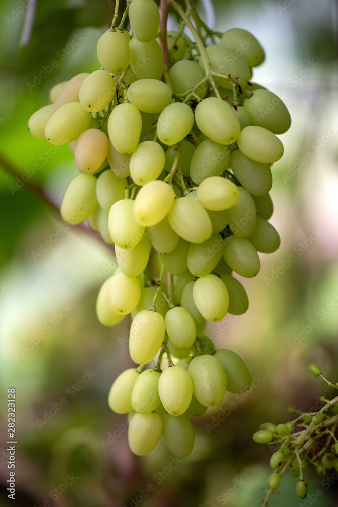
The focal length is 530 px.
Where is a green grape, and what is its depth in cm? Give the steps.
Location: (146, 336)
Edges: (139, 363), (152, 311)
Size in the image = sqrt((152 - 139)^2 + (363 - 311)^2) = 54 px
True size ≈ 2.7 cm
Distance from the camera = focal length * true size / size in the image = 530 * 2.7 / 54 = 26.5 cm
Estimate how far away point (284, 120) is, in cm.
27.7
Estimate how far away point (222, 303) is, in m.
0.258
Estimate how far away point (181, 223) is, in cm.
24.4
